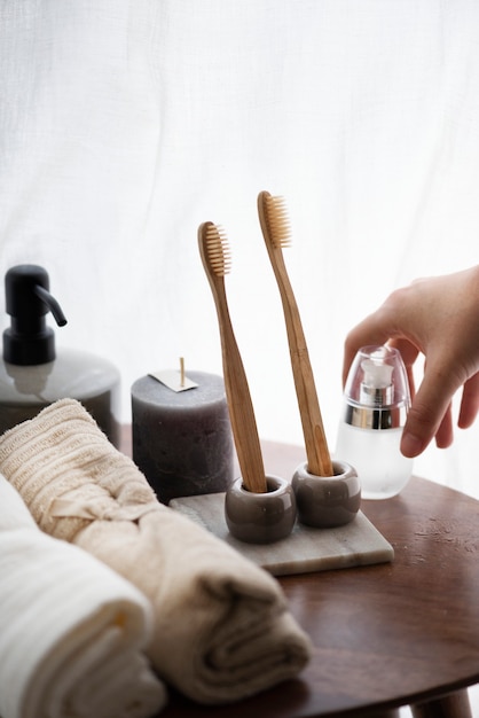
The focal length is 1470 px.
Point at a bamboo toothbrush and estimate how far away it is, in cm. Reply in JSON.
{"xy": [295, 334], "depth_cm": 86.8}
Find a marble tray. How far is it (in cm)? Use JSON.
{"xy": [296, 544], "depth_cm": 83.8}
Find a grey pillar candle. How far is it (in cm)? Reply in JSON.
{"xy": [182, 436], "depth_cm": 89.9}
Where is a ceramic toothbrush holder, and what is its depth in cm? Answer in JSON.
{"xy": [260, 512], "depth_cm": 82.6}
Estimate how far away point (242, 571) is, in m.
0.69
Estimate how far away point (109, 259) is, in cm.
109.6
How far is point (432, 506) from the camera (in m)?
0.92
